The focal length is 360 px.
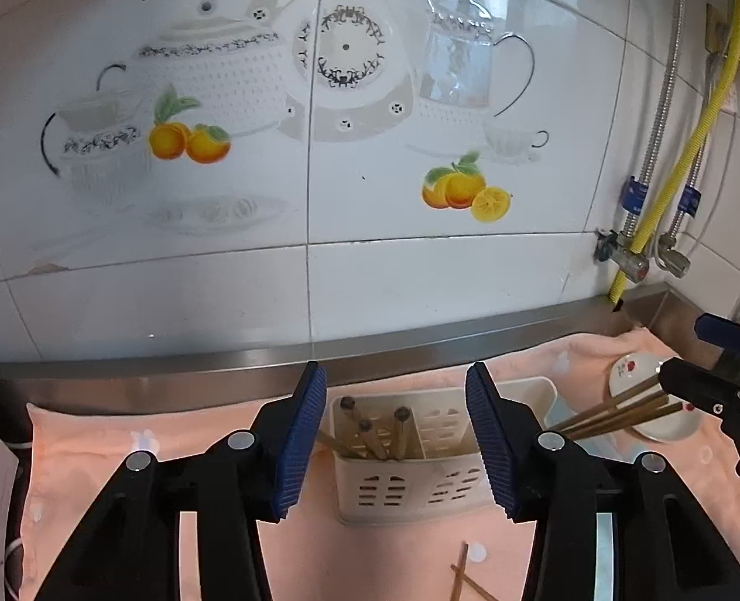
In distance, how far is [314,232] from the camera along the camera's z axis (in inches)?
11.70

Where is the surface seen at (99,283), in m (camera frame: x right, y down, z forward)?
(-0.248, -0.011, 0.261)

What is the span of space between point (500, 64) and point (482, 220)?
15.4cm

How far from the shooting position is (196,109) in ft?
0.693

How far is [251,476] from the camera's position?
0.246 ft

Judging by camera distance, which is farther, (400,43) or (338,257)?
(338,257)

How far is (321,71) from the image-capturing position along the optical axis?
0.724 feet

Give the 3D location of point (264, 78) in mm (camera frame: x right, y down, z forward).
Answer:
(-78, -155, 213)

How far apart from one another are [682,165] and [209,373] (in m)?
0.602

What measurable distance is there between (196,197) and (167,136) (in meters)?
0.054

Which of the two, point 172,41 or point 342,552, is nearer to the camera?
point 172,41

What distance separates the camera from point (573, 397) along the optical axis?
452 mm

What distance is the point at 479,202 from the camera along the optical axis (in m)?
0.323

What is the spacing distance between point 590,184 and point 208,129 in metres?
0.394

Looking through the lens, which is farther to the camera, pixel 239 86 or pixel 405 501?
pixel 405 501

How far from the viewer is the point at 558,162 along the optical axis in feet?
1.045

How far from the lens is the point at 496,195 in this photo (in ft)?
1.061

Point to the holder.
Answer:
[410,457]
